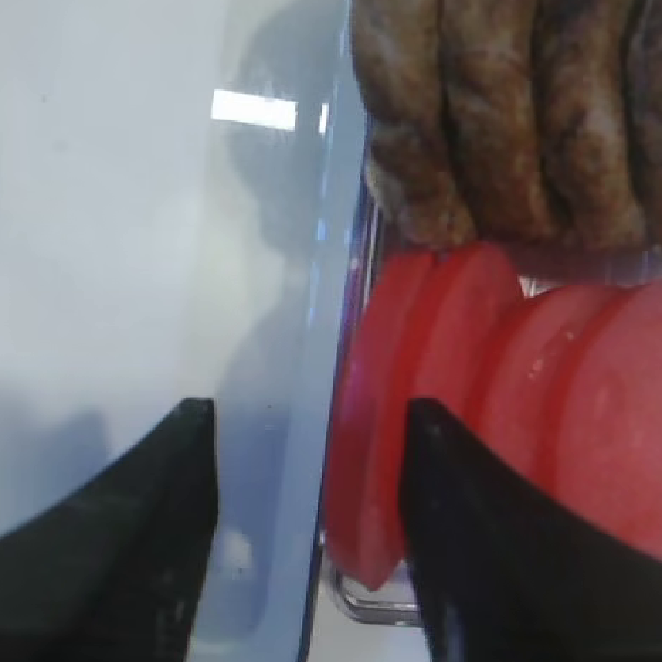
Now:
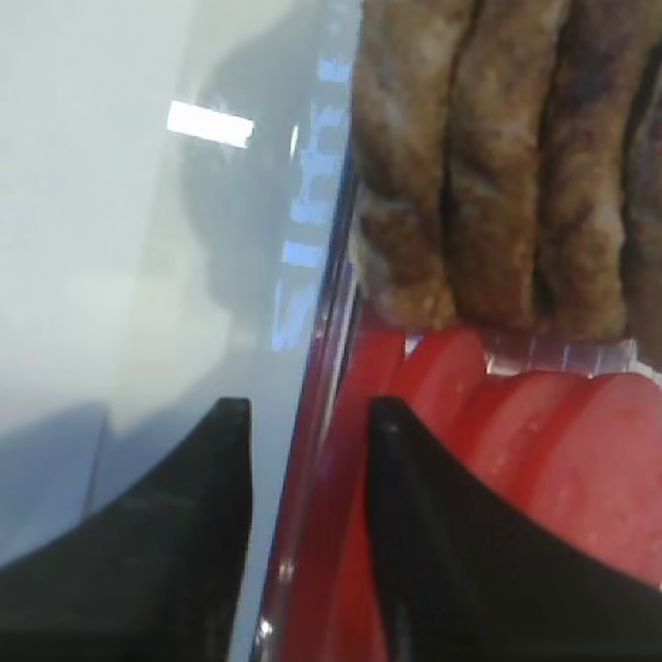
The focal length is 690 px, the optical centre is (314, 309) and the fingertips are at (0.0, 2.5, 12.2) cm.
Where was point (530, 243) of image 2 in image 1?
[532, 153]
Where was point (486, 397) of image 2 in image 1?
[517, 308]
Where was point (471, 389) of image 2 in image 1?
[503, 302]
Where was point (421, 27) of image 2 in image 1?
out of view
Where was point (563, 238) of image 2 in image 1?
[562, 146]
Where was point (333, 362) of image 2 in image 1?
[362, 277]
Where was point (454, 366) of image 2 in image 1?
[481, 279]
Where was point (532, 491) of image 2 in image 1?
[567, 393]
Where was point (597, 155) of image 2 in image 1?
[585, 64]
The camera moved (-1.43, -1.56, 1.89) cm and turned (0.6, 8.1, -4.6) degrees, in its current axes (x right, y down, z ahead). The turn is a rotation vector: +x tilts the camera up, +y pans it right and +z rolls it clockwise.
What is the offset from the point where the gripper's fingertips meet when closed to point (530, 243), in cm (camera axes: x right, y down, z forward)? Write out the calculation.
In image 1: (532, 153)
Lens distortion: small
Corrected for the turn = (532, 153) rotated by (-0.6, -8.1, 4.6) degrees = (439, 179)
Parallax in x = 439 - 530 = -91 px
Pixels from centre = 439 - 314 = 125 px
Depth = (focal length * move right - pixels from centre * move ahead) / parallax = (690 * (-1.43) - 125 * 1.89) / (-91) = (-986.7 - 236.25) / (-91) = -1222.95 / (-91) = 13.4 cm
Right of the camera = (x - centre x) * depth / focal length = (530 - 314) * 13.4 / 690 = 4.2 cm
Down from the camera = (y - centre y) * depth / focal length = (243 - 309) * 13.4 / 690 = -1.3 cm
Offset = (right, down, depth) - fingertips = (4.2, -1.3, 13.4) - (0.0, 2.5, 12.2) = (4.2, -3.8, 1.2) cm
Between the fingers? no
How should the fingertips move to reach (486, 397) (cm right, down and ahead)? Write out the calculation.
In image 1: (517, 308)
Lens distortion: small
Corrected for the turn = (517, 308) rotated by (-0.6, -8.1, 4.6) degrees = (414, 327)
Parallax in x = 414 - 486 = -72 px
Pixels from centre = 414 - 314 = 100 px
Depth = (focal length * move right - pixels from centre * move ahead) / parallax = (690 * (-1.43) - 100 * 1.89) / (-72) = (-986.7 - 189) / (-72) = -1175.7 / (-72) = 16.3 cm
Right of the camera = (x - centre x) * depth / focal length = (486 - 314) * 16.3 / 690 = 4.1 cm
Down from the camera = (y - centre y) * depth / focal length = (397 - 309) * 16.3 / 690 = 2.1 cm
Offset = (right, down, depth) - fingertips = (4.1, 2.1, 16.3) - (0.0, 2.5, 12.2) = (4.1, -0.4, 4.1) cm
Between the fingers? no
